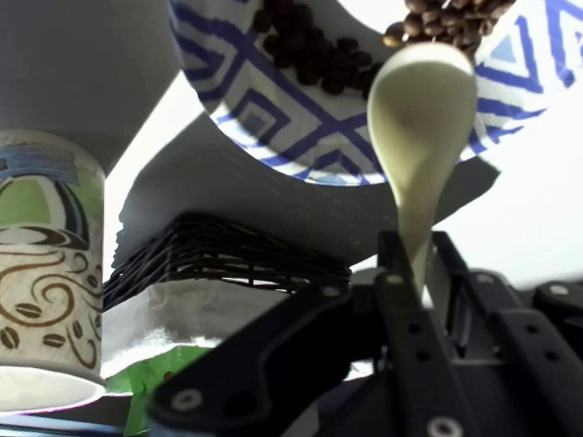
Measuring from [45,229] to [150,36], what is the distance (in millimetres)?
91

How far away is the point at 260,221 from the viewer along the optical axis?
0.304 metres

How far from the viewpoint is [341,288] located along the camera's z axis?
0.122 metres

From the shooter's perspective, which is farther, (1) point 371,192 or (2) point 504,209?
(2) point 504,209

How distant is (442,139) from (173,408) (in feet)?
0.373

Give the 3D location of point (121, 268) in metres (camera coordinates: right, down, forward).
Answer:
(-0.117, 0.035, 0.322)

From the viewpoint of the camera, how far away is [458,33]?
0.569 ft

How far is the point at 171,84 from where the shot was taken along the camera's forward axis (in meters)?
0.204

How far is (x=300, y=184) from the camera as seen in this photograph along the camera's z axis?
27.0 centimetres

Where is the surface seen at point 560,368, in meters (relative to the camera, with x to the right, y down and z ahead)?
(0.051, 0.029, 0.081)

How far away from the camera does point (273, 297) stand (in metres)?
0.276

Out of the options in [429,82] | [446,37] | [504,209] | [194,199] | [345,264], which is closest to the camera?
[429,82]

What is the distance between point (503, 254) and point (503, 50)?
9.39 inches

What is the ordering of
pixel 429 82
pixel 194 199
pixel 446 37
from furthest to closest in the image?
pixel 194 199 > pixel 446 37 > pixel 429 82

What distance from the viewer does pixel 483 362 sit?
0.313 feet

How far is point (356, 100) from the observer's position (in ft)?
0.684

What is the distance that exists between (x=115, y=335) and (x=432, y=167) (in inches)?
8.07

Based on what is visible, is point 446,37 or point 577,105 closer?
point 446,37

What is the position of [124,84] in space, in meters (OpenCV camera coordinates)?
(-0.072, -0.059, 0.203)

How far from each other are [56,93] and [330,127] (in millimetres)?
122

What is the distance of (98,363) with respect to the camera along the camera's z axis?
0.194m

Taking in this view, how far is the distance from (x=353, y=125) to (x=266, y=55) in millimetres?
52

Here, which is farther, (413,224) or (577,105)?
(577,105)
